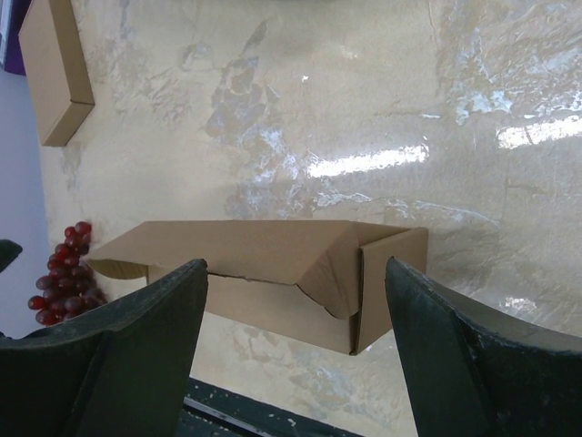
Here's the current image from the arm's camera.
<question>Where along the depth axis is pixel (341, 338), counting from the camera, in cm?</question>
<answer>about 16.4 centimetres</answer>
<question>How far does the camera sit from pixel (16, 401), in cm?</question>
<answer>about 5.4 centimetres</answer>
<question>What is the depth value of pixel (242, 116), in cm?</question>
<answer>about 32.2 centimetres</answer>
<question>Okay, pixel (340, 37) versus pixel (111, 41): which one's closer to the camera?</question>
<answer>pixel (340, 37)</answer>
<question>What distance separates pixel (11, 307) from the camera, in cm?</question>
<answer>about 62.2 centimetres</answer>
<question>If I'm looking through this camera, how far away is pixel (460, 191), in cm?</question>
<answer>about 21.5 centimetres</answer>
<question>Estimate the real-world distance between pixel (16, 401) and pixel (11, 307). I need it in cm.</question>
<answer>about 74.3 centimetres</answer>
